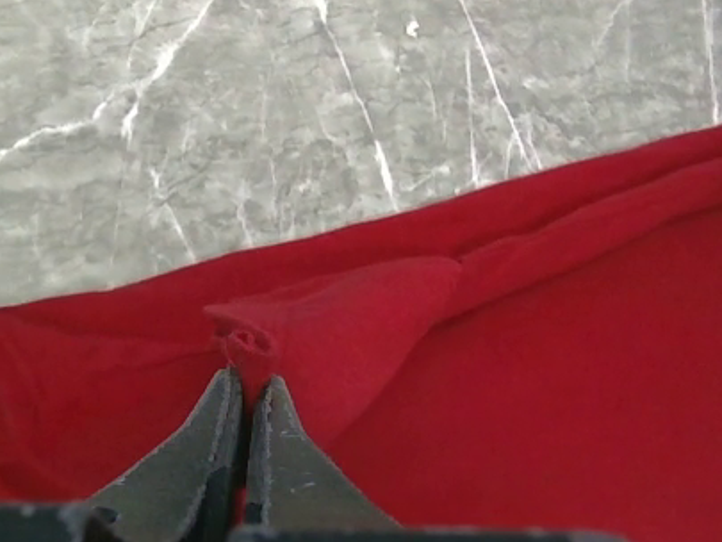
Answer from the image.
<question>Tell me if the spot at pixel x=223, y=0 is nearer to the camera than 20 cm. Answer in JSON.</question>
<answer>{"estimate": false}</answer>
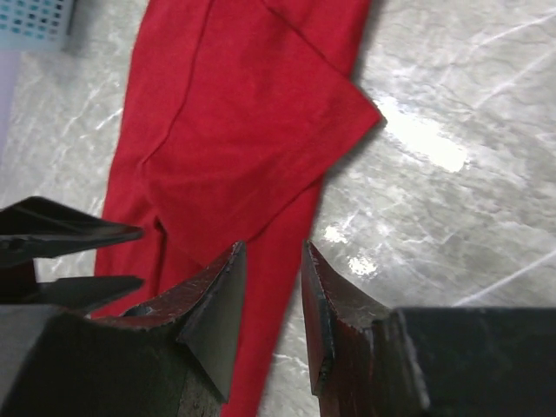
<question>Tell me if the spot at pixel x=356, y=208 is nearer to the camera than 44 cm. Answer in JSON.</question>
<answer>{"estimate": true}</answer>
